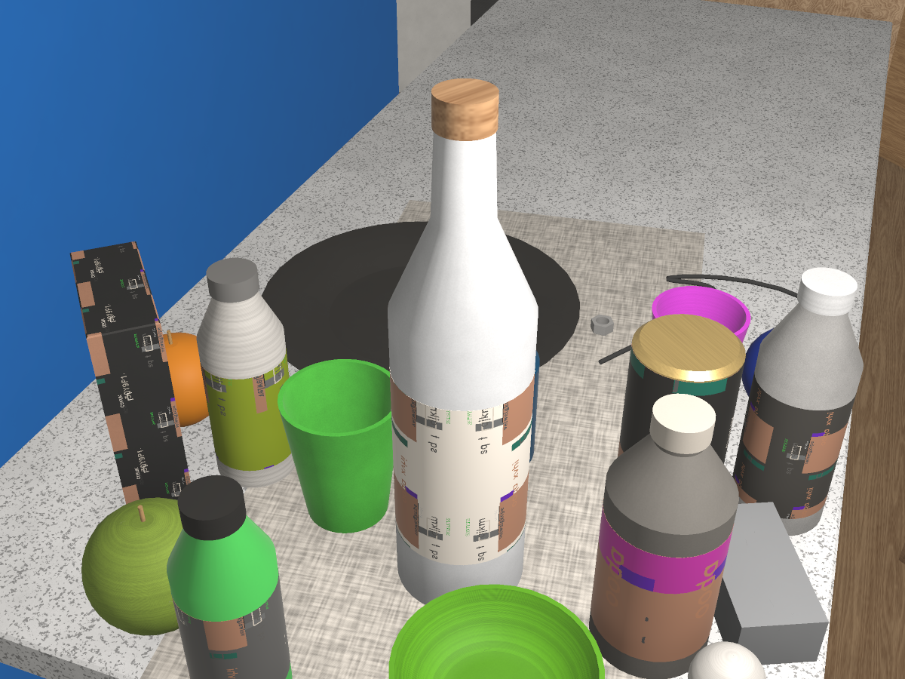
Q1. Give me the range from the camera to the nut near column 602, row 324. (Unit: cm) Digits only.
A1. 83.7

Q2. For this image, determine the depth of the box near column 131, row 370. (Unit: cm) Digits only.
A2. 56.8

Q3. Calculate the distance from the bottle near column 801, row 402 to the nut near column 602, row 324. (Unit: cm) Digits only.
A3. 25.1

Q4. The surface at column 271, row 552 or the bottle near column 801, row 402, which one's closer?
A4. surface at column 271, row 552

Q5. Estimate the camera's range to the surface at column 445, row 28. (Unit: cm) Digits only.
A5. 363.1

Q6. The surface at column 283, row 456 vs the surface at column 398, row 354: how much deeper into the scene is the first, in cm? Digits only.
A6. 16.7

Q7. the depth at the surface at column 484, row 364, in cm? Digits only.
A7. 51.1

